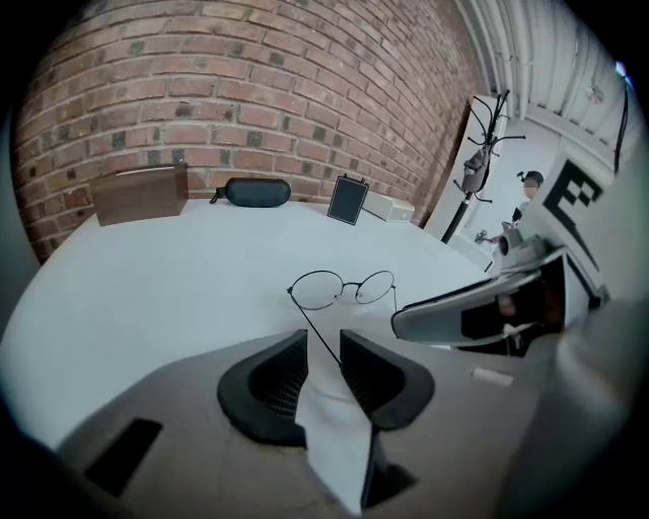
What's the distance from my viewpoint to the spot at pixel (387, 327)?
17.0 cm
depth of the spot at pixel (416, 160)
72.7 cm
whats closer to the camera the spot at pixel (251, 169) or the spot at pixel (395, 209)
the spot at pixel (251, 169)
